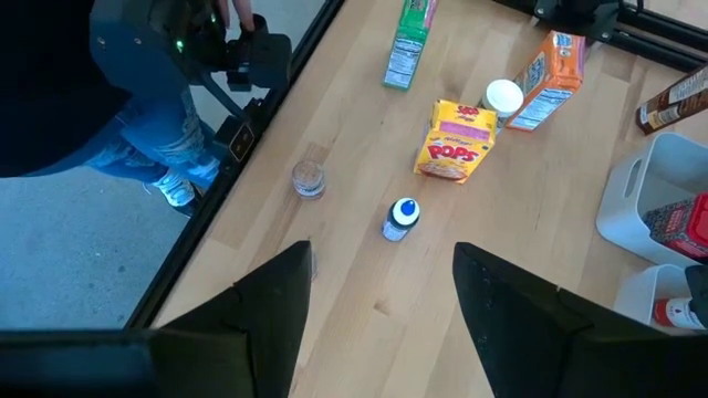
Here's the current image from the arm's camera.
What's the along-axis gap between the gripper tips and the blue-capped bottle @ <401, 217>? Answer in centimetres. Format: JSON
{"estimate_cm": 25.8}
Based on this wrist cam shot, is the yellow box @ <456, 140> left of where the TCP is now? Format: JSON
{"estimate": false}
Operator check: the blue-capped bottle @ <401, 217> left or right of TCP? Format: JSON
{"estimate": "right"}
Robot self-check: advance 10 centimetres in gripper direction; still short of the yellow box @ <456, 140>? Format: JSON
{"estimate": true}
